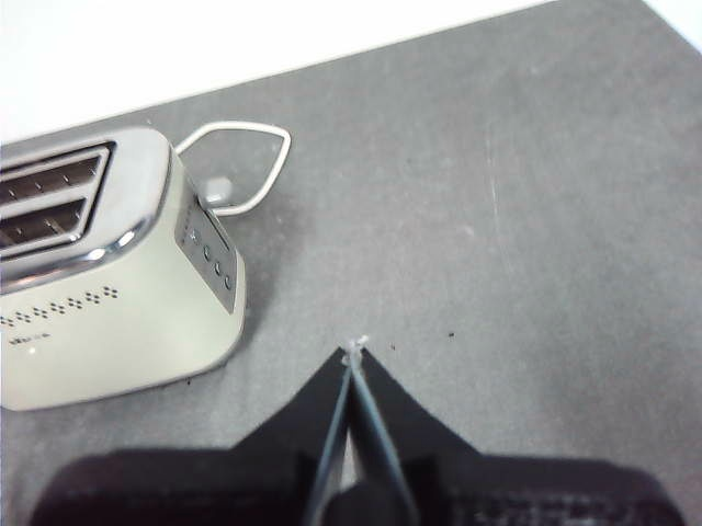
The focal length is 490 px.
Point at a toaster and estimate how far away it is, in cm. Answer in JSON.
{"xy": [123, 278], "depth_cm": 34.5}
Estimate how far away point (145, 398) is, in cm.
46.2
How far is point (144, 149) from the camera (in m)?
0.394
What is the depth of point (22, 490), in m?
0.429
